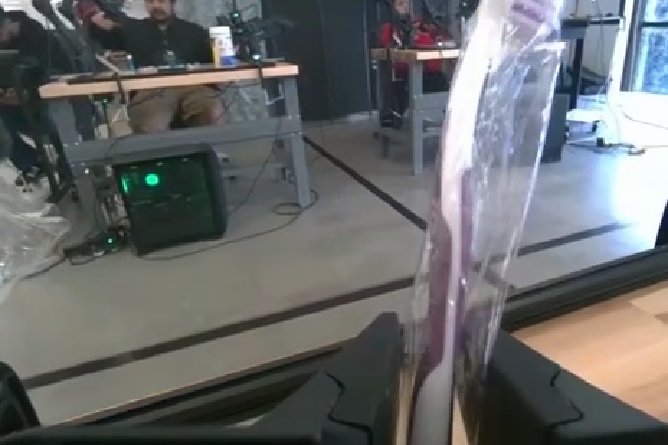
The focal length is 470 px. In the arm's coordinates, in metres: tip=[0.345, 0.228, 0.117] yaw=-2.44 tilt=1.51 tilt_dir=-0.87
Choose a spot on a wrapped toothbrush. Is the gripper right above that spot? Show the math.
Wrapped toothbrush: pixel (464, 200)
Where the gripper would land: (430, 329)
Error right in the image ≈ 0.004 m
Error up in the image ≈ -0.012 m, ignoring height (the point only appears above the landing spot because of the viewpoint)
Image right, in the arm's axes = (cos(yaw), sin(yaw)) = (cos(-2.44), sin(-2.44)) = (-0.764, -0.645)
Image up, in the arm's axes = (-sin(yaw), cos(yaw)) = (0.645, -0.764)
Move = error right * image right + error up * image up = 0.004 * (-0.764, -0.645) + (-0.012) * (0.645, -0.764) = (-0.011, 0.007) m
New position = tip + move = (0.345, 0.228) + (-0.011, 0.007) = (0.334, 0.235) m
Length of the move = sqrt((-0.011)^2 + 0.007^2) = 0.013 m
Lined up (within 0.02 m)? 0.013 < 0.02, so yes
